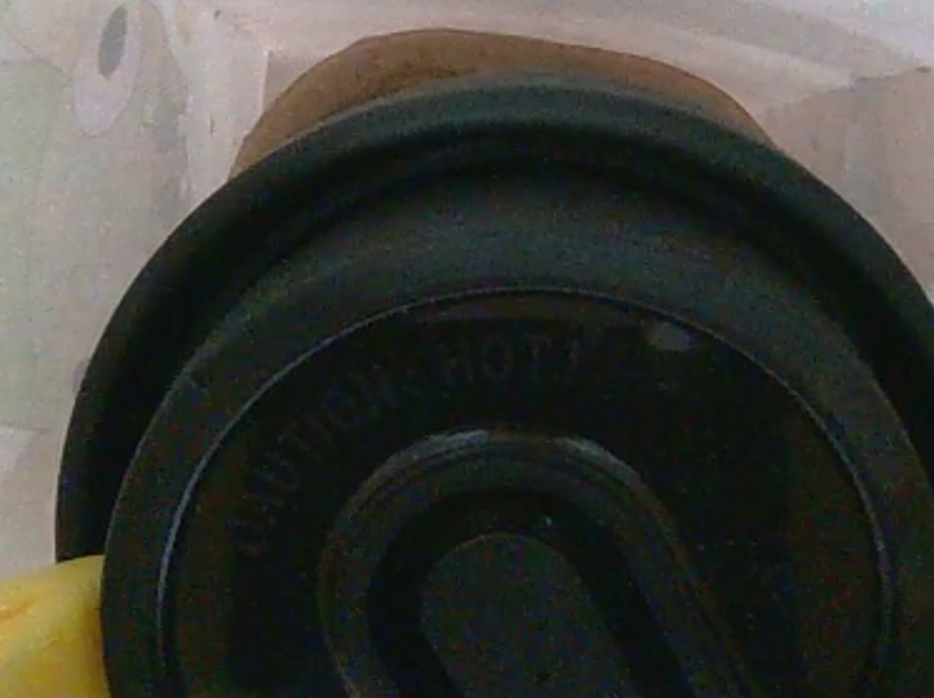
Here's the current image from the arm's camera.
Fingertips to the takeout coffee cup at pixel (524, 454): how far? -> 2.8 cm
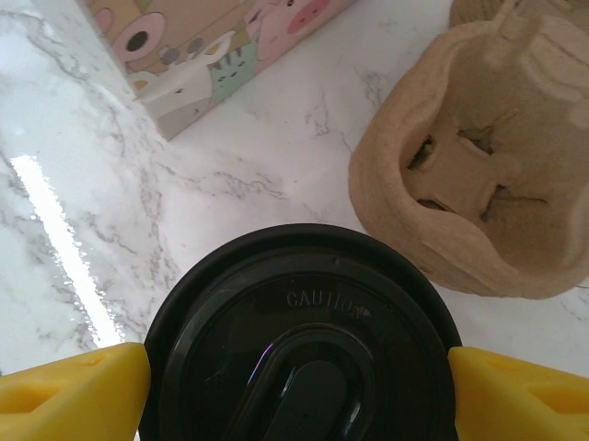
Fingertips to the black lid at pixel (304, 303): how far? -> 1.5 cm
